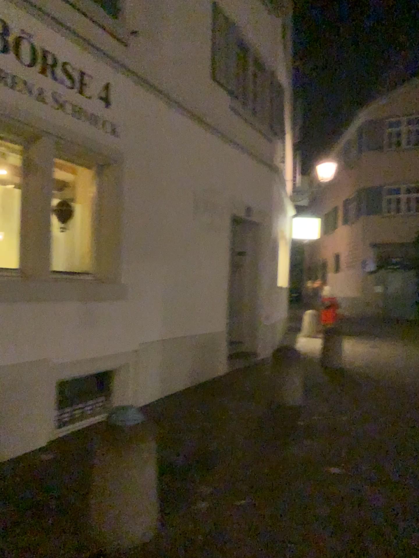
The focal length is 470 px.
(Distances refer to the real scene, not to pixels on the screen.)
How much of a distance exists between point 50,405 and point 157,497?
156cm

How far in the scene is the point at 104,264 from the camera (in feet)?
15.5

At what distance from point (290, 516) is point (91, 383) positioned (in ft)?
7.86

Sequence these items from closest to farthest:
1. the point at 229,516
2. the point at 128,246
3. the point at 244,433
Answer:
the point at 229,516 < the point at 244,433 < the point at 128,246

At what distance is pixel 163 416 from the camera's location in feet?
15.9

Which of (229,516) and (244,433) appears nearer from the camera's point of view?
(229,516)

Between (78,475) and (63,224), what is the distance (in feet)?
7.60

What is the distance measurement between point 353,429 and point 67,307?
9.98 feet

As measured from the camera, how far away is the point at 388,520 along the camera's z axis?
2.97m

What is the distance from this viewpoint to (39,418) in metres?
3.88

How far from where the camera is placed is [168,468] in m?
3.60

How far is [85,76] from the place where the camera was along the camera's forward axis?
14.1 ft

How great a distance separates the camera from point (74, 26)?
13.6ft

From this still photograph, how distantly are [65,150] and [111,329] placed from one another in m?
1.78

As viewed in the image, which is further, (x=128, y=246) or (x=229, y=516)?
(x=128, y=246)

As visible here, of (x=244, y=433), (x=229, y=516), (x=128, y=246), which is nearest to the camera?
(x=229, y=516)

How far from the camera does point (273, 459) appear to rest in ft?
12.5

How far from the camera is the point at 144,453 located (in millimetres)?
2635

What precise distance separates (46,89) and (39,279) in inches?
62.8

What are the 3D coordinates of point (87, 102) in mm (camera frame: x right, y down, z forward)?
(-1119, -1575, 4320)

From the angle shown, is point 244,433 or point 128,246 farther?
point 128,246

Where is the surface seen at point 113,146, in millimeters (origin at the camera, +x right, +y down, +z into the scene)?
(-941, -1256, 4629)

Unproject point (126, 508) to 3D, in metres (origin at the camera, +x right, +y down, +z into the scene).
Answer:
(-0.44, 1.27, 2.54)
